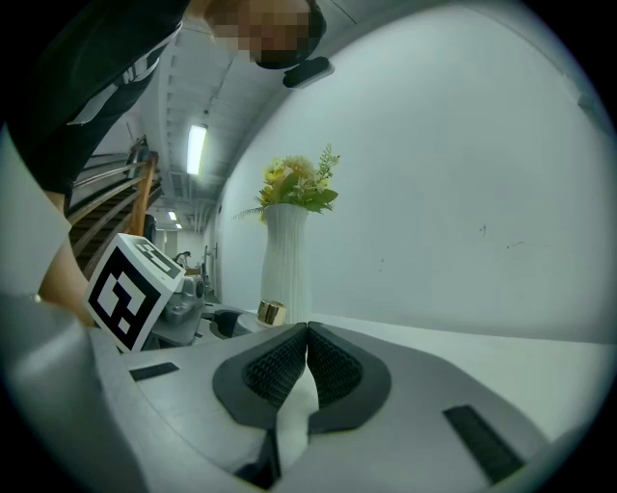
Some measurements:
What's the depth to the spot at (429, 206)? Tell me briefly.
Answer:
The camera sees the spot at (429, 206) at a depth of 0.267 m.
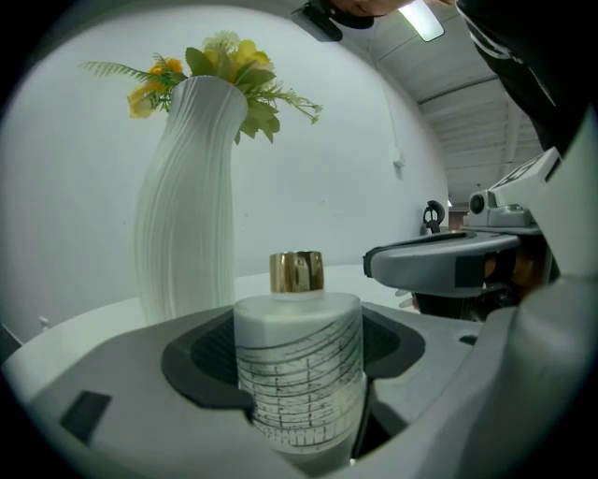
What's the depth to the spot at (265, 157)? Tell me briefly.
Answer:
The camera sees the spot at (265, 157) at a depth of 0.346 m.
